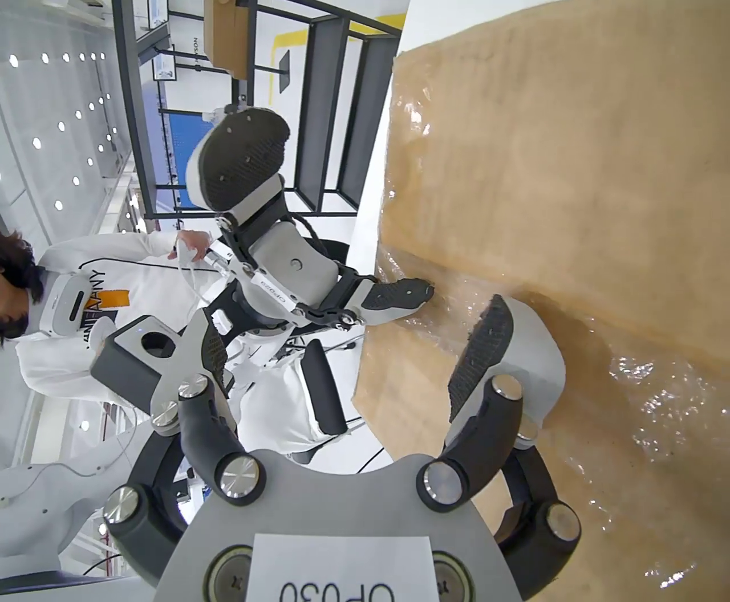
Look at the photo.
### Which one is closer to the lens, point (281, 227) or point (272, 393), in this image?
Point (281, 227)

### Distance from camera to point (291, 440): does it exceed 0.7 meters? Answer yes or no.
Yes

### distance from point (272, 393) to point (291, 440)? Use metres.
Approx. 0.26 meters

